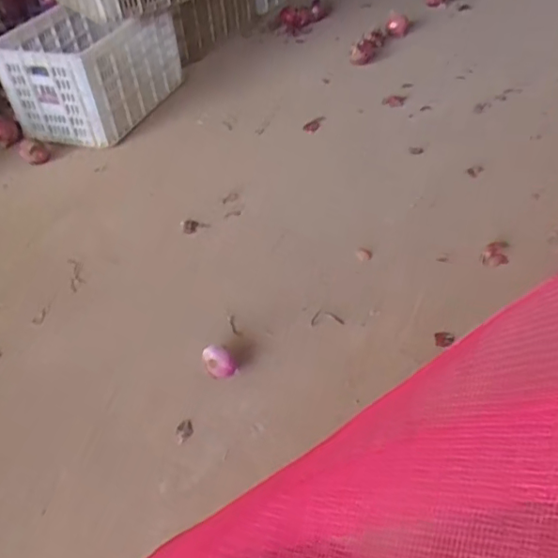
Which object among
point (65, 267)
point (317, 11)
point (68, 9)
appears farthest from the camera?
point (317, 11)

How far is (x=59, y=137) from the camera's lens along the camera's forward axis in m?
1.680

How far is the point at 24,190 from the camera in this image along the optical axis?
5.036 feet

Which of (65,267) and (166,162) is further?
(166,162)

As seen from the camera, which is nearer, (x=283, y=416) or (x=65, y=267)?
(x=283, y=416)

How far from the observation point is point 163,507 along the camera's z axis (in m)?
0.886

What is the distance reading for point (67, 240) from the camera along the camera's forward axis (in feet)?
4.449

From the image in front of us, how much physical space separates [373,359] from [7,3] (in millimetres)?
2034

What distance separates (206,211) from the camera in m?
1.406

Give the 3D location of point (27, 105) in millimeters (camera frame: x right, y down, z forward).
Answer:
(-725, -500, 1625)

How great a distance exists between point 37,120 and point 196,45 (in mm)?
655

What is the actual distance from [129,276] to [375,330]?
55.4cm

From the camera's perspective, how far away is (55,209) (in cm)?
146.4

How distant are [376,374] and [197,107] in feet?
3.465

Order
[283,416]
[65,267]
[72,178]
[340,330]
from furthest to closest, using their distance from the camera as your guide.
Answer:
1. [72,178]
2. [65,267]
3. [340,330]
4. [283,416]

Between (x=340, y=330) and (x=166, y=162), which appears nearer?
(x=340, y=330)

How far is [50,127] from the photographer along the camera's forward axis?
1659mm

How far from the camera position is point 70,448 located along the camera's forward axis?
96.3 cm

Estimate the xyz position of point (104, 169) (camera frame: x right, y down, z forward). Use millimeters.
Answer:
(-491, -308, 1587)

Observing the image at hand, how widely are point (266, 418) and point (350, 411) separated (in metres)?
0.149

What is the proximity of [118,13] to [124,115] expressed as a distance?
11.01 inches

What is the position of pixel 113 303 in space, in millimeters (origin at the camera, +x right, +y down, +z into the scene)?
(-351, 53, 1193)

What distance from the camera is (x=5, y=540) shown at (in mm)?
867
